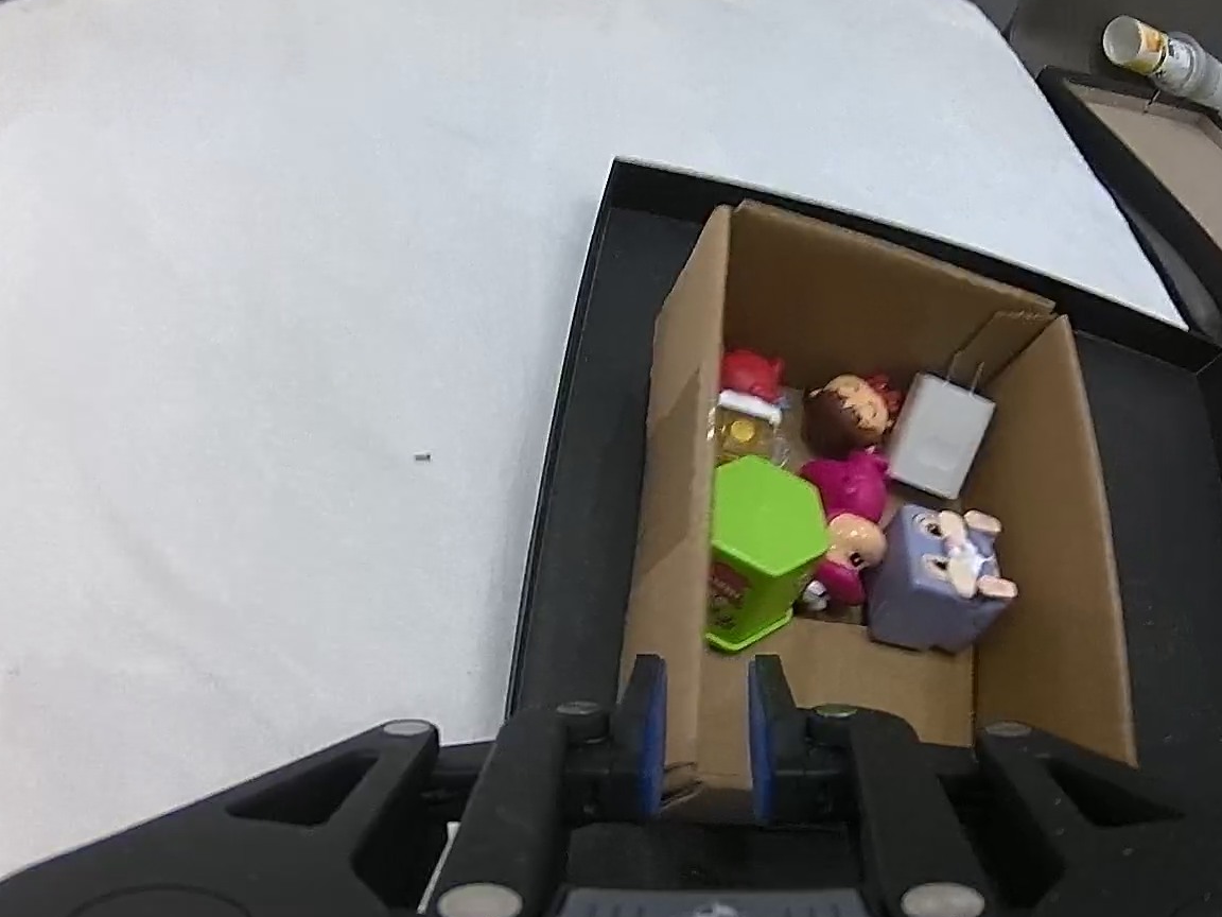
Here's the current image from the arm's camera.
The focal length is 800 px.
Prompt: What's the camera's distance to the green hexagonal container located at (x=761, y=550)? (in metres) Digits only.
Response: 0.263

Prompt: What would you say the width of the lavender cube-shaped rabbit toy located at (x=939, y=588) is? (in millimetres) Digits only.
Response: 51

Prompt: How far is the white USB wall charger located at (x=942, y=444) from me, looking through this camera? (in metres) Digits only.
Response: 0.336

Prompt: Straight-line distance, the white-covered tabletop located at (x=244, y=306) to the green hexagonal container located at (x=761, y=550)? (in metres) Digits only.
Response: 0.265

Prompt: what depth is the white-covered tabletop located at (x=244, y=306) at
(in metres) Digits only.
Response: 0.320

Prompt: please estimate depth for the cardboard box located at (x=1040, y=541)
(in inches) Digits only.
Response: 11.7

